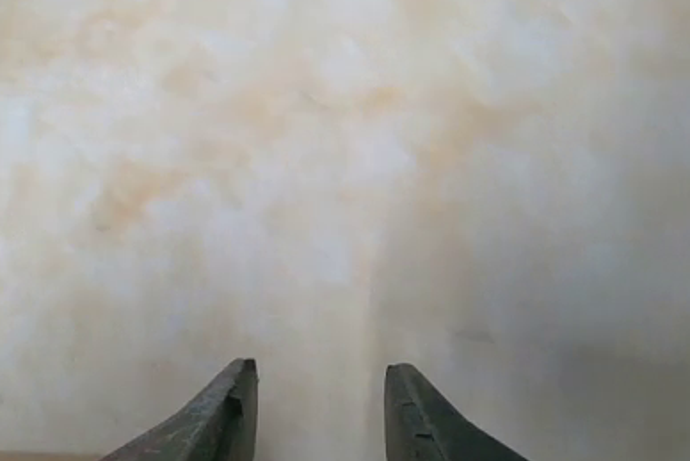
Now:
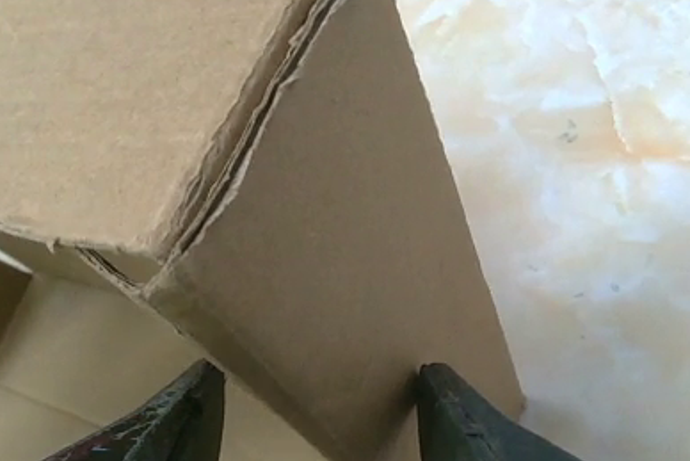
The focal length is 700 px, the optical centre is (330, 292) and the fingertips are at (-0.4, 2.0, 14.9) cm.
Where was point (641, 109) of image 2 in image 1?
[123, 170]
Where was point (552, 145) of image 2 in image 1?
[96, 241]
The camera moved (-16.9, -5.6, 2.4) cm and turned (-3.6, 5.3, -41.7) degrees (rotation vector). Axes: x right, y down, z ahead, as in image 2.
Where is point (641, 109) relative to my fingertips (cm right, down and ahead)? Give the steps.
In image 1: (123, 170)
Lens distortion: small
With the camera's turn undone = (123, 170) rotated by (3.6, -5.3, 41.7) degrees = (209, -11)
Disparity in x = 209 - 641 = -432 px
Pixels from centre = 209 - 330 = -121 px
Depth = (focal length * move right - pixels from centre * move ahead) / disparity = (700 * (-16.9) - (-121) * 2.4) / (-432) = (-11830 - (-290.4)) / (-432) = -11539.6 / (-432) = 26.7 cm
Right of the camera = (x - centre x) * depth / focal length = (641 - 330) * 26.7 / 700 = 11.9 cm
Down from the camera = (y - centre y) * depth / focal length = (109 - 292) * 26.7 / 700 = -7.0 cm
Offset = (right, down, depth) - fingertips = (11.9, -7.0, 26.7) - (-0.4, 2.0, 14.9) = (12.3, -9.0, 11.8) cm
Would closing now pinch that exact spot? no
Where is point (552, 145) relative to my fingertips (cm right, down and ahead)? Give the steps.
In image 1: (96, 241)
Lens distortion: small
With the camera's turn undone = (96, 241) rotated by (3.6, -5.3, 41.7) degrees = (138, 25)
Disparity in x = 138 - 552 = -414 px
Pixels from centre = 138 - 330 = -192 px
Depth = (focal length * move right - pixels from centre * move ahead) / disparity = (700 * (-16.9) - (-192) * 2.4) / (-414) = (-11830 - (-460.8)) / (-414) = -11369.2 / (-414) = 27.5 cm
Right of the camera = (x - centre x) * depth / focal length = (552 - 330) * 27.5 / 700 = 8.7 cm
Down from the camera = (y - centre y) * depth / focal length = (145 - 292) * 27.5 / 700 = -5.8 cm
Offset = (right, down, depth) - fingertips = (8.7, -5.8, 27.5) - (-0.4, 2.0, 14.9) = (9.1, -7.8, 12.6) cm
Would closing now pinch that exact spot? no
